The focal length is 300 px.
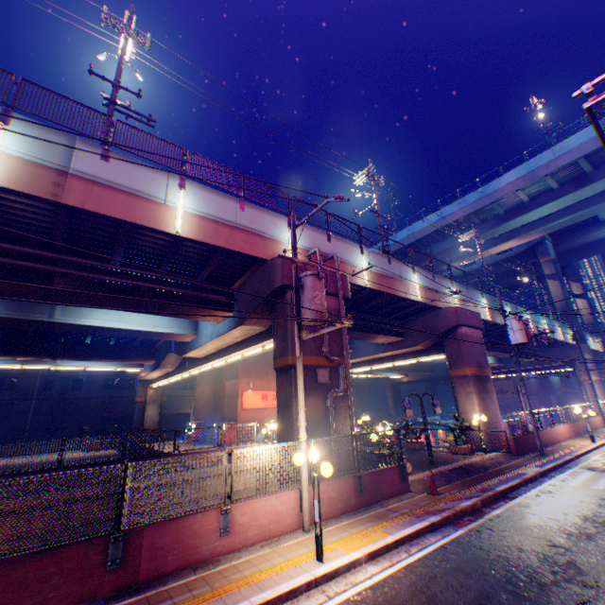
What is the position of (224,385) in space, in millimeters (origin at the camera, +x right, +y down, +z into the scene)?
(-7908, 8387, 30672)

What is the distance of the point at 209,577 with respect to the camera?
20.3 feet

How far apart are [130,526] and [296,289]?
717 cm

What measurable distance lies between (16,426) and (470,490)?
4780 cm

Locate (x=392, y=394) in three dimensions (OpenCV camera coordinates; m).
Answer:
(18.32, 18.70, 61.38)

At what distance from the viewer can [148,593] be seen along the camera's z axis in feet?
18.8

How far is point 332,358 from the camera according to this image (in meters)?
12.4

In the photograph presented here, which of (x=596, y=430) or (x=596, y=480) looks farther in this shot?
(x=596, y=430)

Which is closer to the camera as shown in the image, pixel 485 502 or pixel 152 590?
pixel 152 590

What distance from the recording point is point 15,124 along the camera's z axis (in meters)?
8.91

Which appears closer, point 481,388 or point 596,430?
point 481,388

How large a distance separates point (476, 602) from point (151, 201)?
13405 millimetres

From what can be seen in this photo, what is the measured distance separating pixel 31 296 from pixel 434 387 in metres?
74.1

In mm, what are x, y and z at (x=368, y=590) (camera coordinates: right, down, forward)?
(1268, 5557, 5840)

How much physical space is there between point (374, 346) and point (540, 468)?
13129 millimetres

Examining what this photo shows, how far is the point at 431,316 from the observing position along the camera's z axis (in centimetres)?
2173

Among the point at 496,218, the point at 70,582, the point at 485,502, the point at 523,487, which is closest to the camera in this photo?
the point at 70,582

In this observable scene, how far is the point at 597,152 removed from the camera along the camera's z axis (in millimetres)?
28969

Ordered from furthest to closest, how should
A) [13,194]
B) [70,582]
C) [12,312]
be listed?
[12,312] → [13,194] → [70,582]

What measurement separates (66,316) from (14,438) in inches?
1307

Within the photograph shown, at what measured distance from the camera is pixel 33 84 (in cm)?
942

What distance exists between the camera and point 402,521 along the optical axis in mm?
8555

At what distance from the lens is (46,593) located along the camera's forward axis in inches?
207
